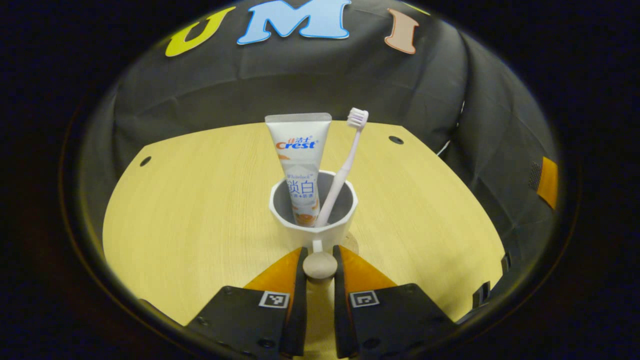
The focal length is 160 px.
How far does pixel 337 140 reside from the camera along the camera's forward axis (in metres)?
0.481

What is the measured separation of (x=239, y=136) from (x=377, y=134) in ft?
1.616

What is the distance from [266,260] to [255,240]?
0.042 meters

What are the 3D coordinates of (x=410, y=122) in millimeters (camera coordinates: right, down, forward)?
(431, -336, 616)

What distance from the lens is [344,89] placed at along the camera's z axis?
1.620ft

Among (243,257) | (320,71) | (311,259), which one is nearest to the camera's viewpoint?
(311,259)

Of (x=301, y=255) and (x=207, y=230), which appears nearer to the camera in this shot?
(x=301, y=255)

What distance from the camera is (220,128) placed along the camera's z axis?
0.507 m

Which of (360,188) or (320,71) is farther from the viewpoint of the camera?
(320,71)

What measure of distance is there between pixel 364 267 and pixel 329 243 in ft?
0.163

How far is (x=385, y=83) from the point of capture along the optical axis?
0.468 m

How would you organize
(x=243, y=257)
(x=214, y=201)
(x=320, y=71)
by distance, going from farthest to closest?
(x=320, y=71), (x=214, y=201), (x=243, y=257)

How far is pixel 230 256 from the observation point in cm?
19.9

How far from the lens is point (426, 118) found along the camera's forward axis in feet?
1.964

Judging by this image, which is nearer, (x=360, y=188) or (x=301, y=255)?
(x=301, y=255)

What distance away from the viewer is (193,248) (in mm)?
188

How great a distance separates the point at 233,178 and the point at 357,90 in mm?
536

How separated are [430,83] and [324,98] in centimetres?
50.4

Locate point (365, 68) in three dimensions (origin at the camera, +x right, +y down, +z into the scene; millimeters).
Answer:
(167, -479, 416)

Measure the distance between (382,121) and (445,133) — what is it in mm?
451

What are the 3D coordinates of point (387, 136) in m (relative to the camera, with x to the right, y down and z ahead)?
(0.267, -0.216, 0.562)

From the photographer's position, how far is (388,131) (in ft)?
1.974

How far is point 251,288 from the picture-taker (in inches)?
2.79
